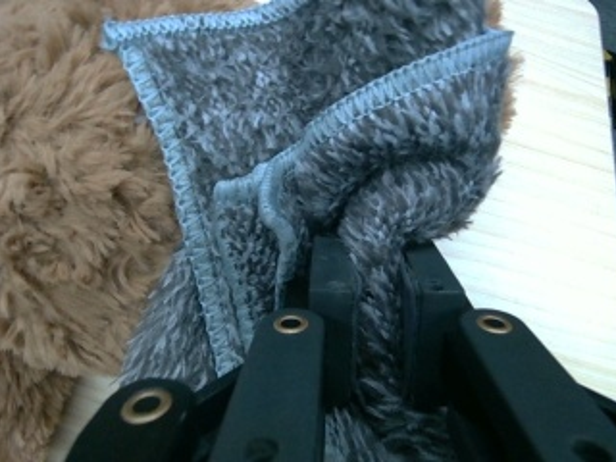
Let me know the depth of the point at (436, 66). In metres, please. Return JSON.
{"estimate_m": 0.08}

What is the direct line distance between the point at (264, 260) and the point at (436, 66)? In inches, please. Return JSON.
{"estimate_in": 2}

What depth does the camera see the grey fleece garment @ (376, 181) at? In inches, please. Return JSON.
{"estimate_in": 3}

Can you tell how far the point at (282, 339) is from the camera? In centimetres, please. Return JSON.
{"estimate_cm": 7}

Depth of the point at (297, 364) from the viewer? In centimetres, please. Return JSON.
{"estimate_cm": 6}

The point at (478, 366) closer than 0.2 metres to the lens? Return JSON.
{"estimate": true}

